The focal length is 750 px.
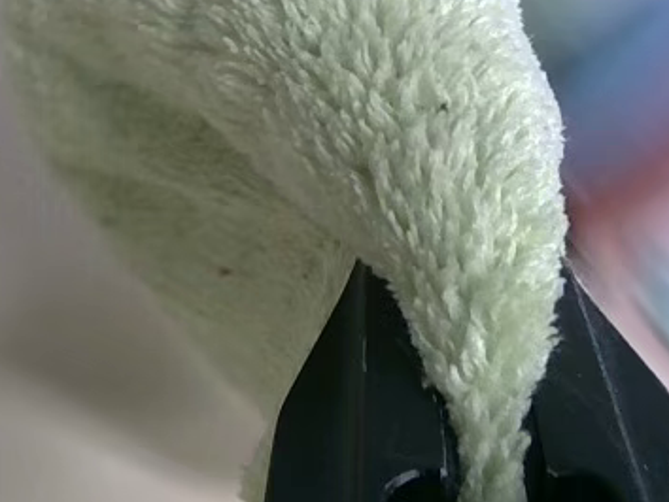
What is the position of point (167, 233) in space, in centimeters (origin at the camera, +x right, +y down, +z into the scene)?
(-2.6, -0.3, 12.1)

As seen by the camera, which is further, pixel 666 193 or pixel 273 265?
pixel 666 193

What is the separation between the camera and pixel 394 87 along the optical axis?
66 mm

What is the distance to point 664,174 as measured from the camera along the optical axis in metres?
0.448

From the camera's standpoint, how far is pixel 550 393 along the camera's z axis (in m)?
0.062

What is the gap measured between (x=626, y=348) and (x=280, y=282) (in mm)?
58

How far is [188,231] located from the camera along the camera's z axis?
118mm

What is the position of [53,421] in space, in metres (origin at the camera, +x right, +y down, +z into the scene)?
(-0.062, 0.038, 0.175)

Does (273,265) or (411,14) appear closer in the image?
(411,14)

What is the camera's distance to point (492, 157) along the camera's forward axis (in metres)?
0.064

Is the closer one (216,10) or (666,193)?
(216,10)

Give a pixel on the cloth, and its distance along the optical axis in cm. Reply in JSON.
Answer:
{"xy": [284, 80], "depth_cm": 7.0}

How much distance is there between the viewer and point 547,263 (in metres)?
0.065

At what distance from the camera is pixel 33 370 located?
0.179 metres

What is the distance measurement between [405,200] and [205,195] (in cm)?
5.2

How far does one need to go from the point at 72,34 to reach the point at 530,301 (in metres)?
0.062

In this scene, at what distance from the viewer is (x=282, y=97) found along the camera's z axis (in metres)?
0.070
